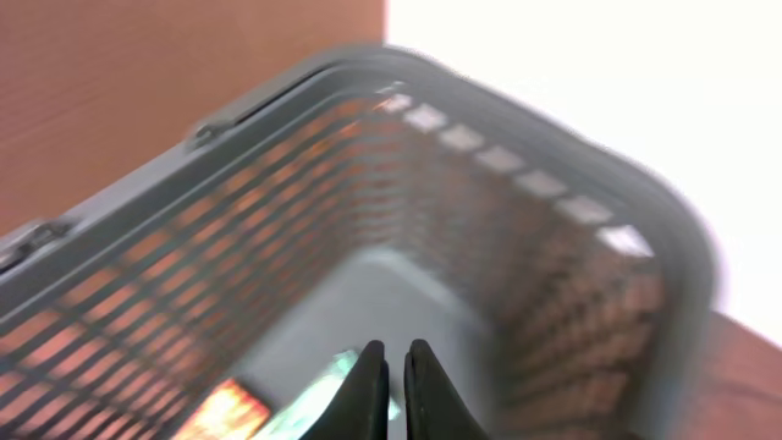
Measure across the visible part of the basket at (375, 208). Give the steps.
Physical span ≈ 38.9 cm
Opposite edges: (12, 242), (706, 244)
Span in the image = sqrt((706 - 12)^2 + (244 - 242)^2) = 694 px
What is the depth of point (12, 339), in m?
0.223
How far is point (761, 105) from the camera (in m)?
0.346
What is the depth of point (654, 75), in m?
0.389
